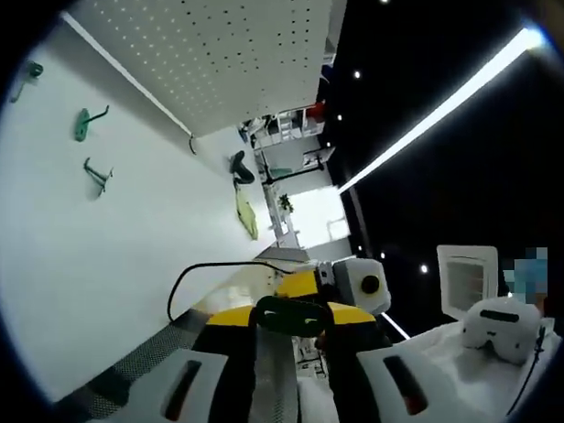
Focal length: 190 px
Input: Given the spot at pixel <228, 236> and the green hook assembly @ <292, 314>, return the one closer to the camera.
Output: The green hook assembly @ <292, 314>.
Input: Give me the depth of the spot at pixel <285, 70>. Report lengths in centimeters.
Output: 33.8 centimetres.
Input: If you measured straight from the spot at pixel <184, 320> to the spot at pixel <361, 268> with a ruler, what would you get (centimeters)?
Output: 28.5 centimetres.
